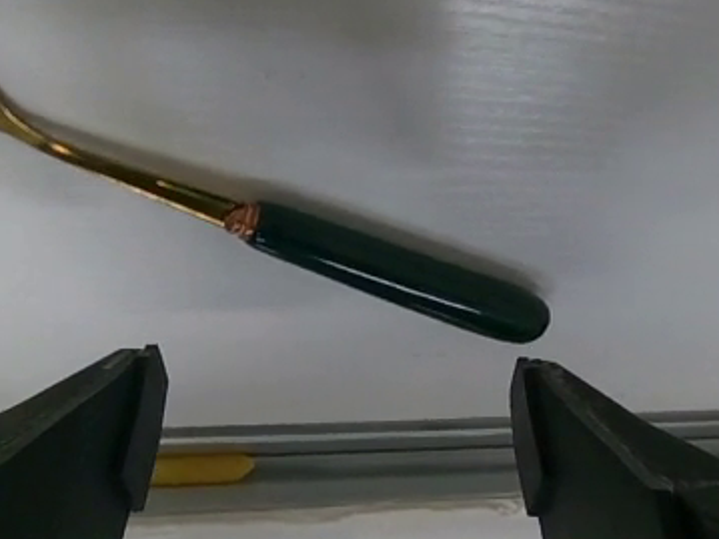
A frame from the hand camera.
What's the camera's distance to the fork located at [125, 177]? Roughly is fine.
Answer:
The fork located at [125, 177] sits about 15 cm away.
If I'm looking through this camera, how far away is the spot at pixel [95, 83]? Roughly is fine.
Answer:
Approximately 14 cm.
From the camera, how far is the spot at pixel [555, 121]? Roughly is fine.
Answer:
Close to 16 cm.
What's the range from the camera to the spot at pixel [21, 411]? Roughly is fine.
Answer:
Close to 11 cm.
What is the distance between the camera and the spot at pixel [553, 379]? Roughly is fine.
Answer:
Maybe 13 cm.
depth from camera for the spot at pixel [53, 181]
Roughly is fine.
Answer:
About 16 cm from the camera.
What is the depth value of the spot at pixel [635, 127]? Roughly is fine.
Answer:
Approximately 17 cm.
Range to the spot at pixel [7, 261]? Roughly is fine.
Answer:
It's about 17 cm away.
